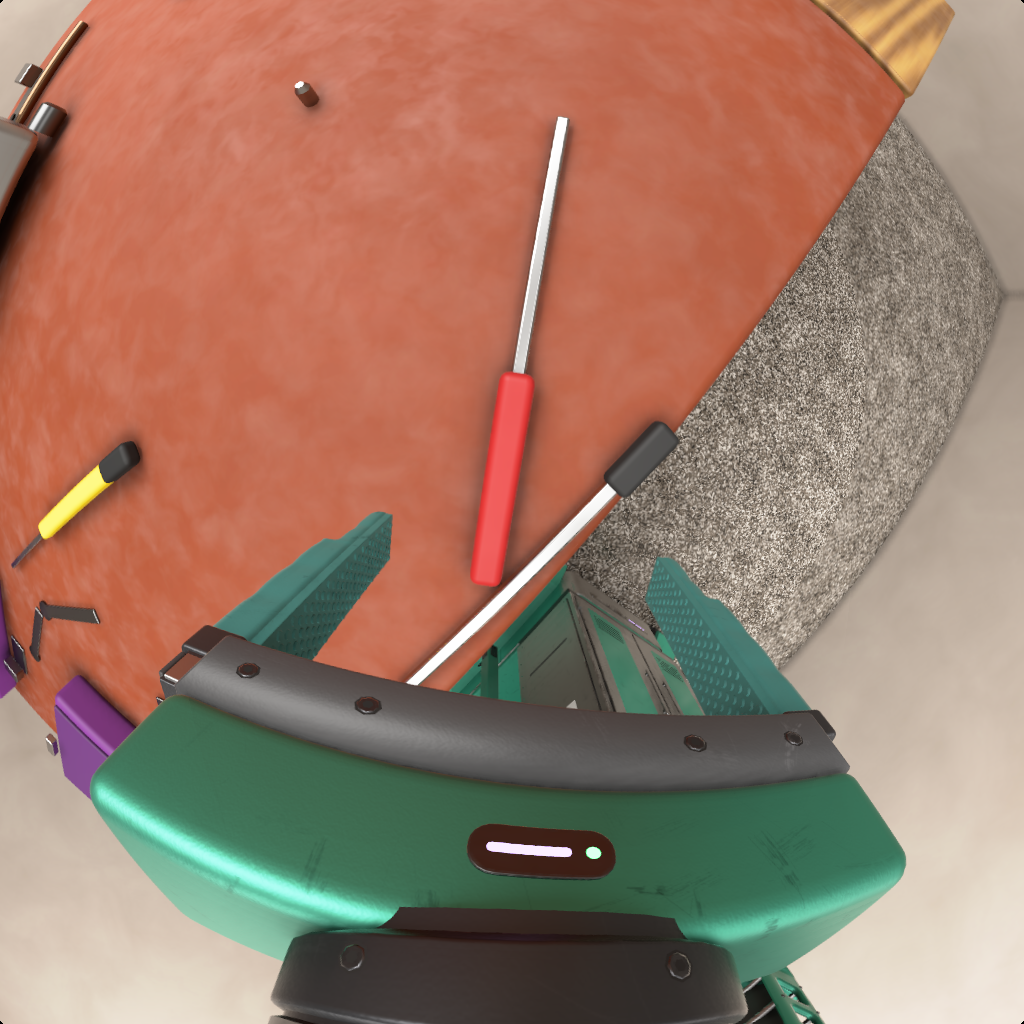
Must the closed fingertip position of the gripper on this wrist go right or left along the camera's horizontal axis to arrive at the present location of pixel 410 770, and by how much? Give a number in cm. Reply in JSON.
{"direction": "left", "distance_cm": 2.0}

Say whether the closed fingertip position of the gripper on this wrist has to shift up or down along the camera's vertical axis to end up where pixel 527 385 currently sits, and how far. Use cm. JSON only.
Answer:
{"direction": "up", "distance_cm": 11.8}

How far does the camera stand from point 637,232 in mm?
301

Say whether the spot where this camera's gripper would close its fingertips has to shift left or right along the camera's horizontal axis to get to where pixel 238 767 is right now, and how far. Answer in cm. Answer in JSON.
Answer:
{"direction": "left", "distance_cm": 4.3}

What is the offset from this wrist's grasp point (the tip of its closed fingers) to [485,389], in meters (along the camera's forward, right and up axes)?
(0.134, -0.026, 0.121)

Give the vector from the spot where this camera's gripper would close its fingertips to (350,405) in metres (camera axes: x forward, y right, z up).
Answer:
(0.134, -0.141, 0.112)

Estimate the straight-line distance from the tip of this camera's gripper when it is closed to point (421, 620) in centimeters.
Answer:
23.1

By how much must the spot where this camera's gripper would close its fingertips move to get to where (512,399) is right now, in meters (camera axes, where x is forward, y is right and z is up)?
(0.113, -0.005, 0.107)

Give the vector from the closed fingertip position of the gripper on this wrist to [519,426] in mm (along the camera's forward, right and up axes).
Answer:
(120, 1, 88)

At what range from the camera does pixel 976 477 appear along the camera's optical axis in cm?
92.5

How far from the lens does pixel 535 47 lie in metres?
0.237

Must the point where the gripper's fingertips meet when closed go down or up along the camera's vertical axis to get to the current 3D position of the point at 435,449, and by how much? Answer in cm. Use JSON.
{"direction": "up", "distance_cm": 7.4}

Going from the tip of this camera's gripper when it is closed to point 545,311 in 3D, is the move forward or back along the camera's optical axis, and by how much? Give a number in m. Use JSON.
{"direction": "forward", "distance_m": 0.115}

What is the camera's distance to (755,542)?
121.7cm

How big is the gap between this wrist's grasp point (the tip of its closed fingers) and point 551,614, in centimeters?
79.1

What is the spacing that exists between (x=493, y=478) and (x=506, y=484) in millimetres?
11

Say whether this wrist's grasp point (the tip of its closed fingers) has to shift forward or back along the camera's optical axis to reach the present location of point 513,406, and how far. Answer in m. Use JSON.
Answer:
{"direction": "forward", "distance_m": 0.115}

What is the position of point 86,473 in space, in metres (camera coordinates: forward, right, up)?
(0.345, -0.514, 0.046)

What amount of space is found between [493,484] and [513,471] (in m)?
0.019

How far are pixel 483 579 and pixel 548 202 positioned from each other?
0.318 meters
